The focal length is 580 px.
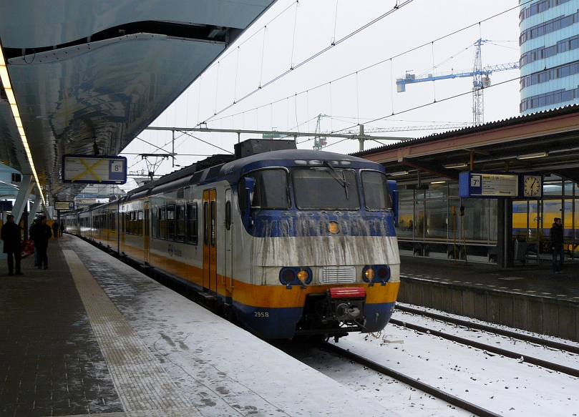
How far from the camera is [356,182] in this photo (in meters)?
8.79

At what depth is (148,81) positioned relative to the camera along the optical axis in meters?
11.4

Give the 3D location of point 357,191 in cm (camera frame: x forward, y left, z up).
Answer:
(874, -102, 26)

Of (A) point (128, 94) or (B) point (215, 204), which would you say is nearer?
(B) point (215, 204)

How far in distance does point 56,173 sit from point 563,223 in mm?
22254

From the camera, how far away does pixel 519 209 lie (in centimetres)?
1995

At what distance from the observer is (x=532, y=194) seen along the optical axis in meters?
16.5

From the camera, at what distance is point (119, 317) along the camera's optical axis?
8.90 m

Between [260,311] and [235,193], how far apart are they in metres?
1.86

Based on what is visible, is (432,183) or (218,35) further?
(432,183)

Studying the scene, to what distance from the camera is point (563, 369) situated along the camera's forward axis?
849 cm

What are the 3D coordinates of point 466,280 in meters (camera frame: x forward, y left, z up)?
(15.00, -4.56, -1.87)

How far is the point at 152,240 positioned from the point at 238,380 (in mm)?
11158

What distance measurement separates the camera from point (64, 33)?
795 centimetres

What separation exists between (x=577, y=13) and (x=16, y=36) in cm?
6226

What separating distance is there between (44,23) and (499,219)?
1415 cm

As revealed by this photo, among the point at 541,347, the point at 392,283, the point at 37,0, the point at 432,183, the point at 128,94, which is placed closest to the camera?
the point at 37,0

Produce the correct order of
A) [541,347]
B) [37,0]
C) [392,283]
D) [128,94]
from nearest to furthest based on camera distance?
[37,0] < [392,283] < [541,347] < [128,94]

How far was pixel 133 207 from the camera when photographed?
65.1 feet

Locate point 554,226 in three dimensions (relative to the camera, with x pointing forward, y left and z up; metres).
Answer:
(16.03, -7.31, -0.49)

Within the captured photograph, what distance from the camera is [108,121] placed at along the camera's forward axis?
624 inches

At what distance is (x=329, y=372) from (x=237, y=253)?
2.18 m

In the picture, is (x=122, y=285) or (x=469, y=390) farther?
(x=122, y=285)
